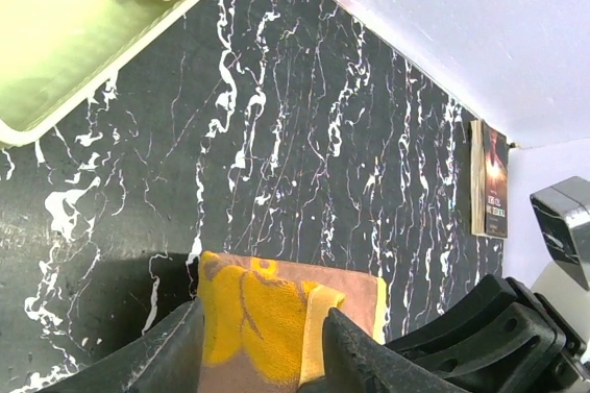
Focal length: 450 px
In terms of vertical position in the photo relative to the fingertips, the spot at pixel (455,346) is further down.
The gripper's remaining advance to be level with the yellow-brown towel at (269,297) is 6 centimeters.
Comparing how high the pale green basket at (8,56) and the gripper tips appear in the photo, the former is higher.
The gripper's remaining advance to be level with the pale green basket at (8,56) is 23 centimeters.
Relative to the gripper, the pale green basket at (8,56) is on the left.
